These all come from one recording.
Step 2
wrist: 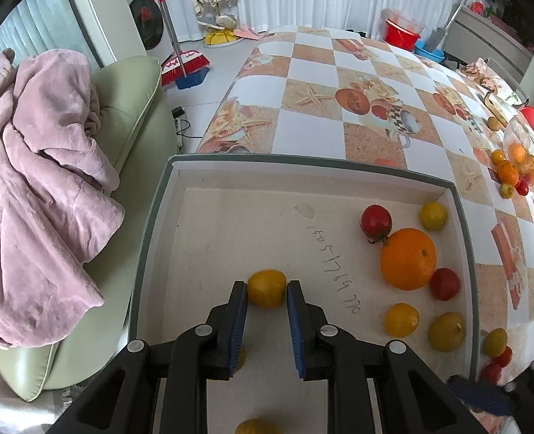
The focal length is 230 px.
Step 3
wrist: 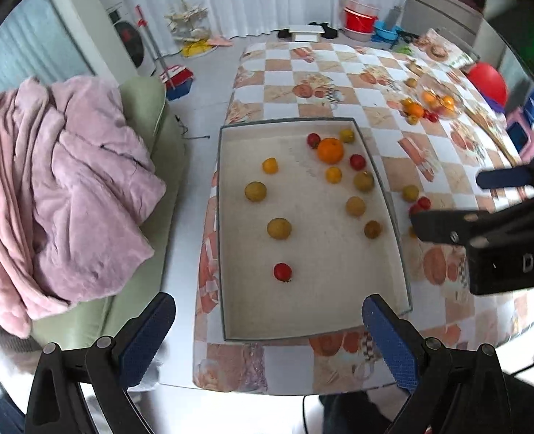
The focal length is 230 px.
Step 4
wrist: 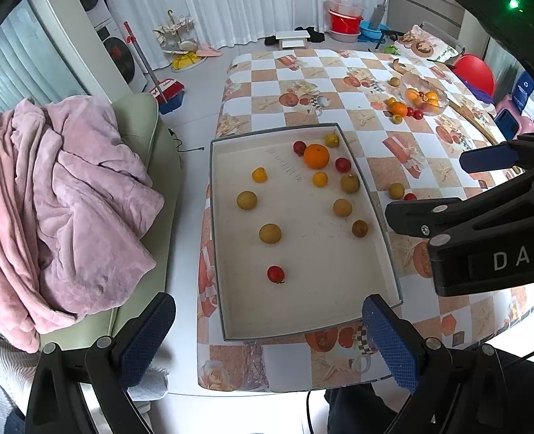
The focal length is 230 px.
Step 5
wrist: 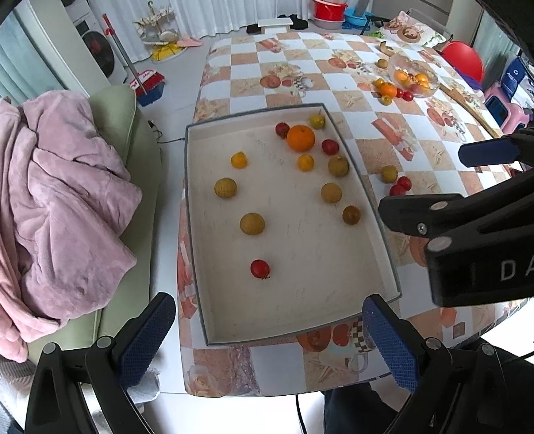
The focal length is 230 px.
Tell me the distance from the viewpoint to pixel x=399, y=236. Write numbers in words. ten inches
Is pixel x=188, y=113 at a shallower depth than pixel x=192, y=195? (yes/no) no
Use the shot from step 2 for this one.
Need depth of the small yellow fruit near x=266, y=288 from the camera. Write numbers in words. four inches
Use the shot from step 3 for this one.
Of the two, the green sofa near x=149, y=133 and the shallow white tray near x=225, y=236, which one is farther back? the green sofa
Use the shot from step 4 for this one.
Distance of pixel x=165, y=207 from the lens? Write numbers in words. thirty inches
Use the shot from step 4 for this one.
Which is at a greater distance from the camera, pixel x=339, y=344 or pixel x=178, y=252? pixel x=178, y=252
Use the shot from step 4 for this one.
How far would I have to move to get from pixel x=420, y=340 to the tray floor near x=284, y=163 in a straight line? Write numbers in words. twelve inches
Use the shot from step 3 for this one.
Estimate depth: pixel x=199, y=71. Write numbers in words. sixty inches
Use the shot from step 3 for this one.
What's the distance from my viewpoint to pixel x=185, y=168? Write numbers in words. forty-two inches
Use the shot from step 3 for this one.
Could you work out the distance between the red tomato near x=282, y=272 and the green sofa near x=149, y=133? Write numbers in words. twenty-five inches
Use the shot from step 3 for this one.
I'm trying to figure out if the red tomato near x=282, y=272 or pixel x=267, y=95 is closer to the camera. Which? the red tomato near x=282, y=272
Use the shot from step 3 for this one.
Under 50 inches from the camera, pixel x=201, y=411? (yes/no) yes
